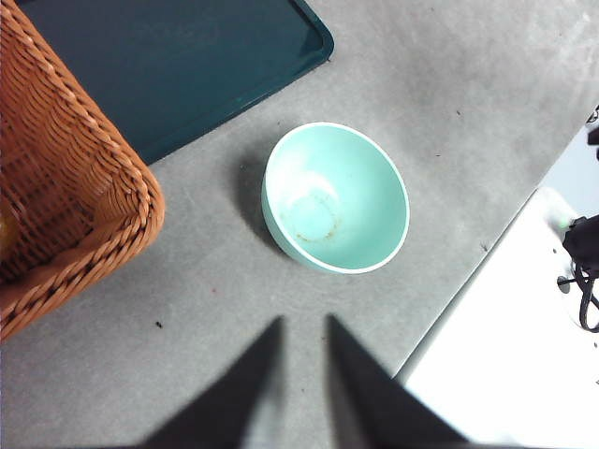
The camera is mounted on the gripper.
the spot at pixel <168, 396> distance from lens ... 275 mm
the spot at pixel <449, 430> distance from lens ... 70 mm
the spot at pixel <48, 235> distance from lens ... 269 mm
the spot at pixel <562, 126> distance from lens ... 568 mm
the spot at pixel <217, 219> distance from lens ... 328 mm
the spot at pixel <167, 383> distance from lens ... 277 mm
